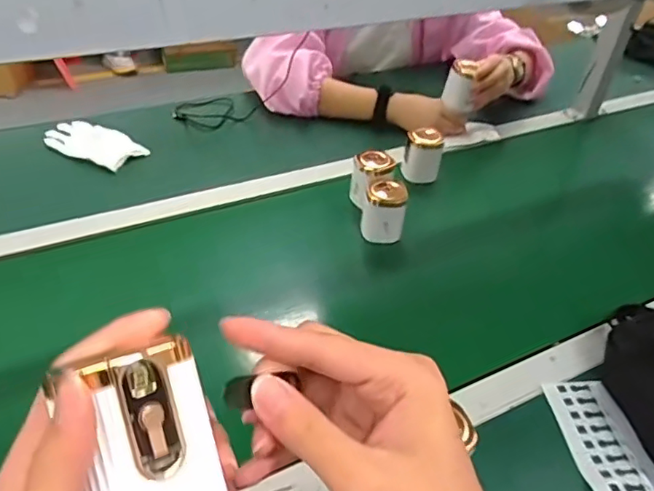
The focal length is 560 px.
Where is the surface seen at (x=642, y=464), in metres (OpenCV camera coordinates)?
(0.307, 0.213, 0.544)

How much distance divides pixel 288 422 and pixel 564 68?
1095 mm

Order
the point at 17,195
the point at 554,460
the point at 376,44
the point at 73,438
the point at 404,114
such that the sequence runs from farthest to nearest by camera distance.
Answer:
the point at 376,44 → the point at 404,114 → the point at 17,195 → the point at 554,460 → the point at 73,438

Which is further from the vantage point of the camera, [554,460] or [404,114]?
[404,114]

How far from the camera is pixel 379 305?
0.786 metres

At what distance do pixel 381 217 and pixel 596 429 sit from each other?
35.8 cm

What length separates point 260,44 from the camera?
109.9cm

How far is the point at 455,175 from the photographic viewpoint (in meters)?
1.210

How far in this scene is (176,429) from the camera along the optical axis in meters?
0.211

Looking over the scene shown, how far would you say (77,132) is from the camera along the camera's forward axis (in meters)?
0.923

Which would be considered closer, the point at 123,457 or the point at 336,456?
the point at 123,457

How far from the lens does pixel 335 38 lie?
3.943ft

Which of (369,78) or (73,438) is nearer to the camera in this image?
(73,438)

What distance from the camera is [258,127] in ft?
3.345

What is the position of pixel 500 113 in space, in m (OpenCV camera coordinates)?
(0.369, -0.281, 1.187)

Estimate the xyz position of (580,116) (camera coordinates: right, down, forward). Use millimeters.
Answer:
(521, -264, 1147)

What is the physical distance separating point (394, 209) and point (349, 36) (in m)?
0.603

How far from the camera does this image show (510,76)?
1041 mm

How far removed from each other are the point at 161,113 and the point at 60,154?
0.204 metres

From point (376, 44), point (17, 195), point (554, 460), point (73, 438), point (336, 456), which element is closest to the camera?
point (73, 438)

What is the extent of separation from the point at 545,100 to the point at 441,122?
0.311 meters

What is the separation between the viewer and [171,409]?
21.1 cm

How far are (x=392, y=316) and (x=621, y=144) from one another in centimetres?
74.4
